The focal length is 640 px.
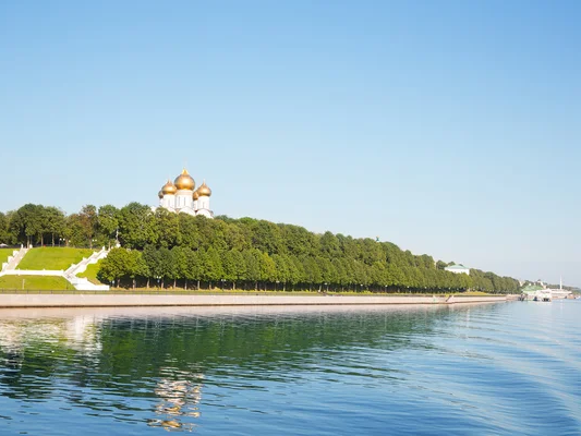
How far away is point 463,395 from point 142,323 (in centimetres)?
3709

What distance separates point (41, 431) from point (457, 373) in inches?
979

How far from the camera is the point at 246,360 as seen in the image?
39.4 metres

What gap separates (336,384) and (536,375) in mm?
13788

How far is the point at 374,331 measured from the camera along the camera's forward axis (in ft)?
210

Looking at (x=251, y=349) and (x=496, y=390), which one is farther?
(x=251, y=349)

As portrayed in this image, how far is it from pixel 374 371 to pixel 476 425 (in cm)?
1248

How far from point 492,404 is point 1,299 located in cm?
5495

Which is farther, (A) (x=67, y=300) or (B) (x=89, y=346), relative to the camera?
(A) (x=67, y=300)

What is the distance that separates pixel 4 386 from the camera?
27.9 m

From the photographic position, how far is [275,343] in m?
48.9

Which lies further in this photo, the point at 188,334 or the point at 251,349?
the point at 188,334

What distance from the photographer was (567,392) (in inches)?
1307

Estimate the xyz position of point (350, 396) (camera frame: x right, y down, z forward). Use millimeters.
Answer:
(2756, 8196, 29548)

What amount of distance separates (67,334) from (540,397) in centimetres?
3285

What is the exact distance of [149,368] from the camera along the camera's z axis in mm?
34211

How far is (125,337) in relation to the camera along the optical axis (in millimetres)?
47801

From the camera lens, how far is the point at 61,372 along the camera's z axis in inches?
1247

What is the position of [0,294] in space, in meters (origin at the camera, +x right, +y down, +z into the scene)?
(-30.48, 8.09, 67.54)

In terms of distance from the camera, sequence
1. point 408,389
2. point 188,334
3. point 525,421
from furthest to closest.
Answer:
point 188,334, point 408,389, point 525,421

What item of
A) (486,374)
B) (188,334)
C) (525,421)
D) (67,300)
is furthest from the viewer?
(67,300)

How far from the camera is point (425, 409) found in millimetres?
27707

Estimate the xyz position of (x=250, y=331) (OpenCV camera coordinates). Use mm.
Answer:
(-3611, 10203, 57527)
